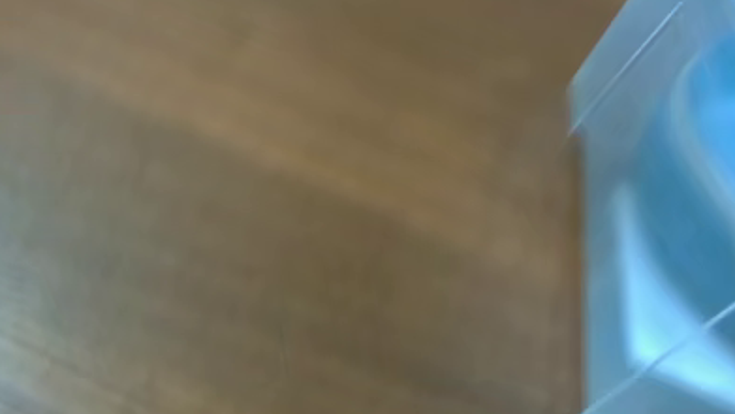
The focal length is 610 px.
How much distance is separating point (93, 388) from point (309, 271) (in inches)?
4.03

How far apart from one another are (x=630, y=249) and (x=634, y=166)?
4.5 centimetres

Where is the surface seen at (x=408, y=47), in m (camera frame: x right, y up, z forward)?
(0.025, 0.101, 0.404)

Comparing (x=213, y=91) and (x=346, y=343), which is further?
(x=213, y=91)

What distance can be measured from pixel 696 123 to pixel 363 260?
178 mm

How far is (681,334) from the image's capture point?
0.33 metres

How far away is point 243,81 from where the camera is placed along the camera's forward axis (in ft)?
1.07

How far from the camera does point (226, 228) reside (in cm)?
26.2

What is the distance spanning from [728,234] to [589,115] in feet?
0.42

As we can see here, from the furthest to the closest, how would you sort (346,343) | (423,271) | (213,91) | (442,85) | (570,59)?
(570,59) > (442,85) > (213,91) > (423,271) > (346,343)

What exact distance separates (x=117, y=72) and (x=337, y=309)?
0.530ft

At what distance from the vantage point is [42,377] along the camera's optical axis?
0.19m

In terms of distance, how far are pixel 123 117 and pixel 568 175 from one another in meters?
0.26

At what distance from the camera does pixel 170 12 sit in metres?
0.34

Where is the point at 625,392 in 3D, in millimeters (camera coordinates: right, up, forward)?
(114, -84, 287)

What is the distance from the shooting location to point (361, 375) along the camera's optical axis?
244 mm

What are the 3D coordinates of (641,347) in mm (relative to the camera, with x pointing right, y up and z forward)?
(130, -68, 310)

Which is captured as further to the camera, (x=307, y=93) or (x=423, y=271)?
(x=307, y=93)

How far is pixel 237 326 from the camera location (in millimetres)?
235

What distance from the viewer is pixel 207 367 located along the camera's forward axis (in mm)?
220

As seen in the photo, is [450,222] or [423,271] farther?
[450,222]

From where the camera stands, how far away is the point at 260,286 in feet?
0.82

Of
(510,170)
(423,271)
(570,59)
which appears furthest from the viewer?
(570,59)
